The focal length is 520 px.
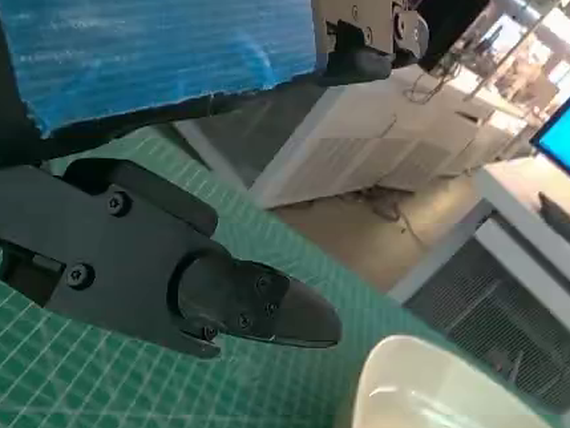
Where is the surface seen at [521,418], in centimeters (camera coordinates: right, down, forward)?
(16.5, 14.3, 35.9)

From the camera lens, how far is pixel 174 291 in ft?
0.314

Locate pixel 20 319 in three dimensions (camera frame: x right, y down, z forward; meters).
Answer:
(-0.122, 0.049, 0.254)

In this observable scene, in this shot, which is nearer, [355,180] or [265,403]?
[265,403]

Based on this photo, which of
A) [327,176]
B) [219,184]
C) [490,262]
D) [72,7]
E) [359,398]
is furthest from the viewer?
[327,176]

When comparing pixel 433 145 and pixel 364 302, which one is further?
pixel 433 145

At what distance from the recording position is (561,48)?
13.062 feet

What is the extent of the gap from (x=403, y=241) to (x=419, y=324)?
2.335m

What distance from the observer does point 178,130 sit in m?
2.161

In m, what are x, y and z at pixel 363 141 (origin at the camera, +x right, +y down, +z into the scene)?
(0.340, -0.313, 2.222)

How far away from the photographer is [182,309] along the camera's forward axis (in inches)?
3.80

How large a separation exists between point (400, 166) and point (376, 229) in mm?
485

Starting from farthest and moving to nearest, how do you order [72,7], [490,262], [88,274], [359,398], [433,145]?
[433,145]
[490,262]
[359,398]
[88,274]
[72,7]

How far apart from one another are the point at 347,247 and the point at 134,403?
208.1 cm

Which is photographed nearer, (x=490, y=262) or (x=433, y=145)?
(x=490, y=262)

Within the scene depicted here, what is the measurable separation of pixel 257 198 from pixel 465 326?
2.832 ft

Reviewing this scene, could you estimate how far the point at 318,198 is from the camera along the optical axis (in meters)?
2.488

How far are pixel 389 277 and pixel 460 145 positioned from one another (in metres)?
1.531

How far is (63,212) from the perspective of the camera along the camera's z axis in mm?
79

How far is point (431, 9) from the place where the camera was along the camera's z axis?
2042 millimetres

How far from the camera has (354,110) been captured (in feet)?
6.216

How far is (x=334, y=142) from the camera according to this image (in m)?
2.014

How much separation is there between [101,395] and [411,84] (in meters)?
2.013
